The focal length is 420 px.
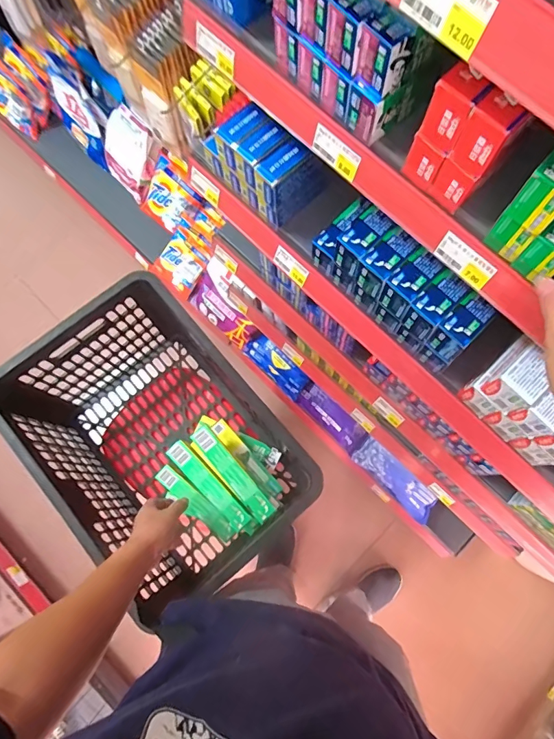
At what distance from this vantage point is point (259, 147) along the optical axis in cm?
52.9

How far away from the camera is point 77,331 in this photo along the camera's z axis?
0.744 metres

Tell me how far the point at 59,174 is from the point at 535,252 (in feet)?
4.984

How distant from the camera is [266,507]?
0.656 m

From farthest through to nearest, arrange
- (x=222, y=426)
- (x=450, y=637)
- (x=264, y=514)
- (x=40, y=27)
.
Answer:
(x=40, y=27), (x=450, y=637), (x=222, y=426), (x=264, y=514)

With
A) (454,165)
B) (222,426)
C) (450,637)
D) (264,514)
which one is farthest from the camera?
(450,637)

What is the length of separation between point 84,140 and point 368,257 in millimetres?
1293

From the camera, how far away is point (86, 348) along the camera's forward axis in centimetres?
80.0

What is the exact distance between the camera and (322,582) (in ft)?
4.037

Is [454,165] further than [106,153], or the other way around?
[106,153]

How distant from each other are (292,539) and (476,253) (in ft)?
3.344

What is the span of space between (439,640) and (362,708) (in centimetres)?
95.2

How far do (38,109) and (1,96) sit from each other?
14.4 centimetres

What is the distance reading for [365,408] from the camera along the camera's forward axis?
0.911 metres

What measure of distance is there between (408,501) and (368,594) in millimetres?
314

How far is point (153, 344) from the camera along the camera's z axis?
37.39 inches

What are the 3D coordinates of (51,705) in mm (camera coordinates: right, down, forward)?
(-203, 306, 371)

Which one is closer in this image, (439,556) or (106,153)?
(439,556)

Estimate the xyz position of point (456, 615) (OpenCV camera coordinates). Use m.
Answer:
(0.486, 0.669, 1.066)

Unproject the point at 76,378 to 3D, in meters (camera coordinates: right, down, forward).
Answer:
(-0.391, 0.023, 0.850)

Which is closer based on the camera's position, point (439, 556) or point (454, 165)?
point (454, 165)

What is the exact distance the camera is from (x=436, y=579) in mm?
1130

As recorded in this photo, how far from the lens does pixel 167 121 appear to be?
99.7cm
